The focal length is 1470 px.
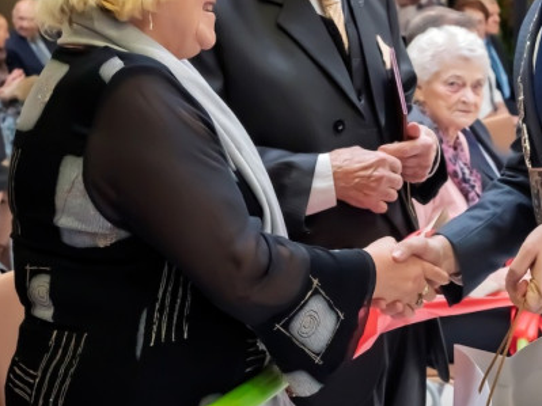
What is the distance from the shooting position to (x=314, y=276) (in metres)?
2.11

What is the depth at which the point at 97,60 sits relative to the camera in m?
2.00

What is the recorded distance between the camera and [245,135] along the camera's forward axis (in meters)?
2.16

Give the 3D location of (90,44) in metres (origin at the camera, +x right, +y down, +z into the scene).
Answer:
(-0.25, -0.22, 2.05)

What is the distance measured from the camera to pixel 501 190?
2.56 metres

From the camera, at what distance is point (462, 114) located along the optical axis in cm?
430

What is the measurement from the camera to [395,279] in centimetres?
231

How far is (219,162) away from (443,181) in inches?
39.1

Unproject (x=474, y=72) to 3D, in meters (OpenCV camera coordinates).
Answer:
(0.60, -0.38, 4.30)

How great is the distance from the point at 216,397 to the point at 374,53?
96 centimetres

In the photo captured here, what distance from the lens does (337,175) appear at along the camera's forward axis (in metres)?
2.55

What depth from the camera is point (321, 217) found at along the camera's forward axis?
2.65 m

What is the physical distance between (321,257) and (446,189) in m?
2.01

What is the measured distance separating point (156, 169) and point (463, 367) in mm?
597

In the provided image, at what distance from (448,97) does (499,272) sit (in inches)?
23.3

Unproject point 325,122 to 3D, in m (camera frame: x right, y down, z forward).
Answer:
(0.10, -0.15, 2.66)

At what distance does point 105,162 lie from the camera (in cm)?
195

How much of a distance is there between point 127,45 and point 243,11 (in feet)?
2.13
